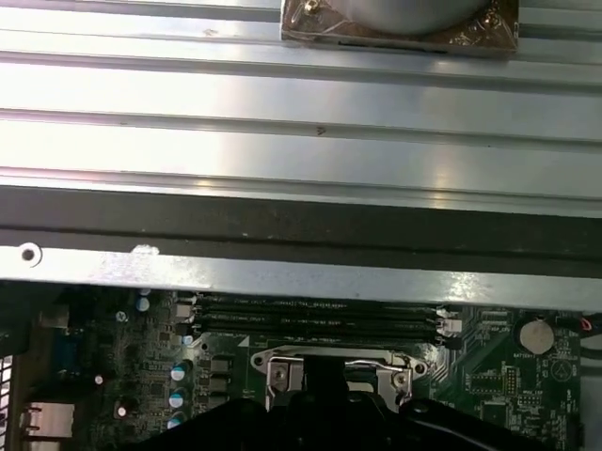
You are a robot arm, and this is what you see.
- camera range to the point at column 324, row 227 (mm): 72
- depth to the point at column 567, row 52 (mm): 257
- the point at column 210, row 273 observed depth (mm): 73
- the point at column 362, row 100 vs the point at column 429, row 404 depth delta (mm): 146
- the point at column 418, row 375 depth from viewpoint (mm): 217
